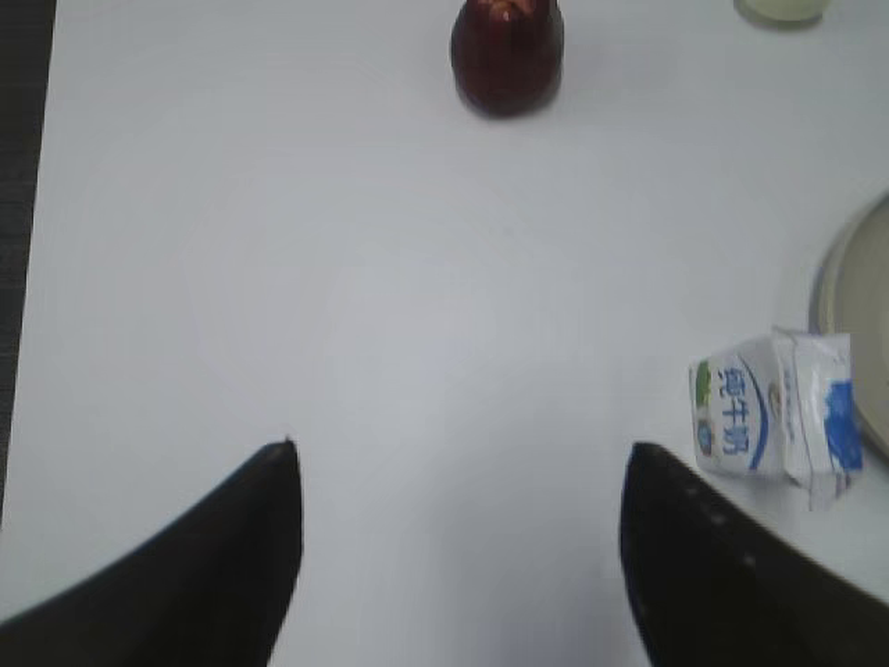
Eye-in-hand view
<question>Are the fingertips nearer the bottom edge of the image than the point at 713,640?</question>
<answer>No.</answer>
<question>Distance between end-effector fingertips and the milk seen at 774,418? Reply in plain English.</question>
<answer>Straight-line range from the fingertips to the milk seen at 774,418: 191 mm.</answer>
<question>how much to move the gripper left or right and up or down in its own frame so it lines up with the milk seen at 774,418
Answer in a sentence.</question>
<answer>To line the gripper up with the milk seen at 774,418 in its own frame, it should move 123 mm to the right and 58 mm down.</answer>
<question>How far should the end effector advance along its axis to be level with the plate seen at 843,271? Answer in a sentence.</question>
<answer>The forward distance from the fingertips along the tool axis to the plate seen at 843,271 is 255 mm.</answer>
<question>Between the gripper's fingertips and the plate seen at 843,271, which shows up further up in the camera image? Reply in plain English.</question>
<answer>The plate seen at 843,271 is further up in the camera image.</answer>
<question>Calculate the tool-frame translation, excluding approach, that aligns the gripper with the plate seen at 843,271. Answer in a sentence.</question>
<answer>To center the plate seen at 843,271 on the tool axis, the gripper moves 209 mm to the right and 36 mm down.</answer>
